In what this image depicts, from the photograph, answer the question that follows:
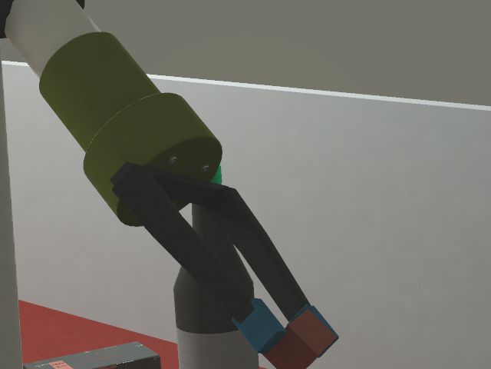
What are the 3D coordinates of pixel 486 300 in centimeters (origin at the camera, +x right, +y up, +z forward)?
(23.8, -11.4, 163.9)

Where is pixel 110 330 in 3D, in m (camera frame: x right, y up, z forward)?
(-0.171, -0.185, 2.100)

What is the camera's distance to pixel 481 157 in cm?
161.0

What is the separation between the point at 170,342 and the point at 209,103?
1.051ft

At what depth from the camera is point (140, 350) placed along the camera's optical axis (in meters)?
1.758

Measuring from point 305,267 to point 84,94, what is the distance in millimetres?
919

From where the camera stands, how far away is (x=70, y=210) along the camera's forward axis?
2.144 m

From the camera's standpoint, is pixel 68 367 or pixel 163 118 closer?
pixel 163 118

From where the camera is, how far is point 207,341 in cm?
154.1

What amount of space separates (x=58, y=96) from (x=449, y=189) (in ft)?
2.525

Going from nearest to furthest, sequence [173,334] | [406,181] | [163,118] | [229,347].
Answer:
[163,118] → [229,347] → [406,181] → [173,334]

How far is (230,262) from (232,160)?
358 mm

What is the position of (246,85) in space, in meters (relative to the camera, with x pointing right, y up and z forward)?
(0.001, 0.110, 1.858)

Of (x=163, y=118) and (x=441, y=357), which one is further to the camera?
(x=441, y=357)

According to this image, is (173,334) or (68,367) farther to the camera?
(173,334)

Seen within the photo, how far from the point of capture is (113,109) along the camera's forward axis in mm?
924

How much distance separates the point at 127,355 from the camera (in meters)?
1.745

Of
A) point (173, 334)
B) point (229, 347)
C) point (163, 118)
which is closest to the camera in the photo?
point (163, 118)

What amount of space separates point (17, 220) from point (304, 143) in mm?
592

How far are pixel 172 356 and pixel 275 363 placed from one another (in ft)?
3.712

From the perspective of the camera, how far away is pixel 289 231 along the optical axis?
183.7 centimetres

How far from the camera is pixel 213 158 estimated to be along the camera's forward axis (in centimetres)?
93.9

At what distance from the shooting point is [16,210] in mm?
2240
